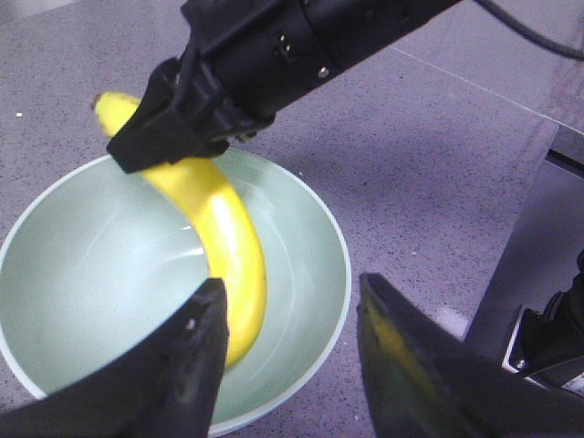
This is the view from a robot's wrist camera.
Work out how far the gripper fingertips are from the banana at column 193, row 182.
Answer: Around 17.6 cm, I'd say.
